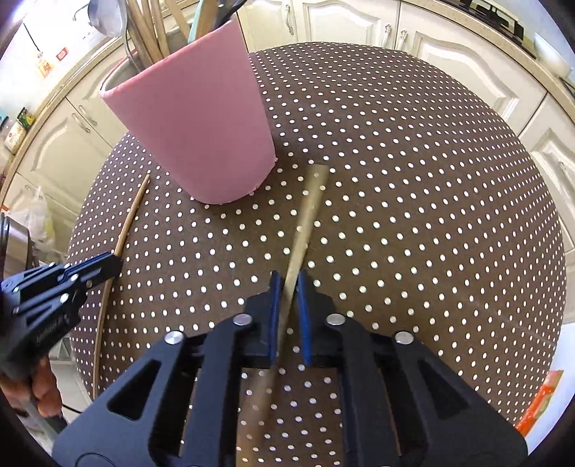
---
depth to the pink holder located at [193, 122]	4 in
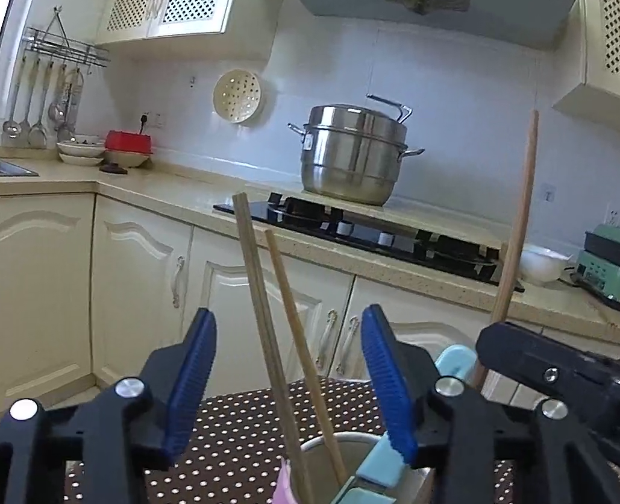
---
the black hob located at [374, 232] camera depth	34 in
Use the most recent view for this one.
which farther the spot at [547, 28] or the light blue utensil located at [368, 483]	the spot at [547, 28]
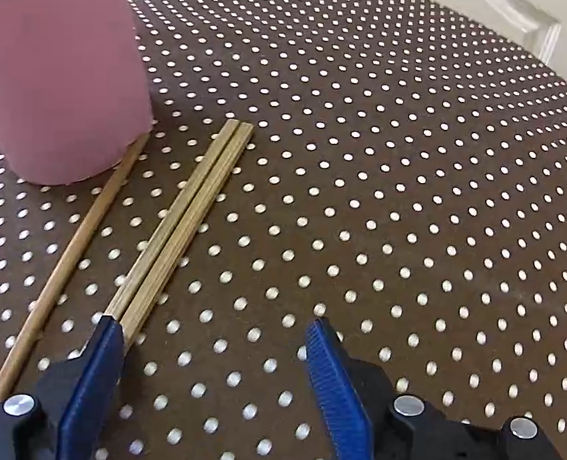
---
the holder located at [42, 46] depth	4 in
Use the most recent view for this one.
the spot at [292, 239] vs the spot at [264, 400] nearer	the spot at [264, 400]
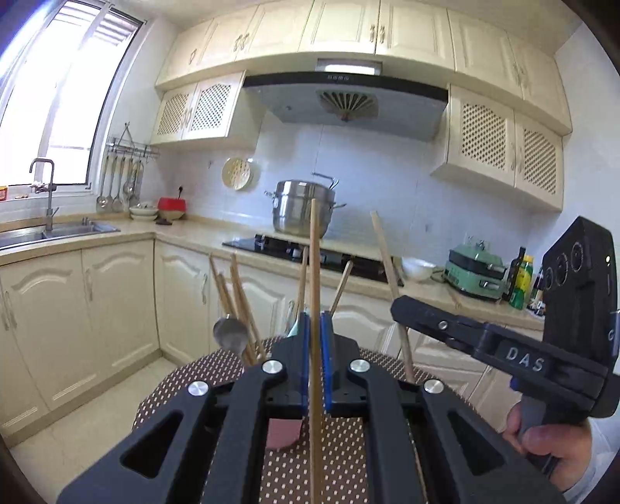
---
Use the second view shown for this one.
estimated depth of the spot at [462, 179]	45 in
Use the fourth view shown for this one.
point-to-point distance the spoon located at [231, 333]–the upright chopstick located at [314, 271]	6 in
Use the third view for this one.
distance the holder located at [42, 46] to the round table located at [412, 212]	6 in
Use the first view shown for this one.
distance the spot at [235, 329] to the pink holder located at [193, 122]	4 in
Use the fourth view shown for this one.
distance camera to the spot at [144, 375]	37 in
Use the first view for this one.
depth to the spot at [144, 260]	6 in
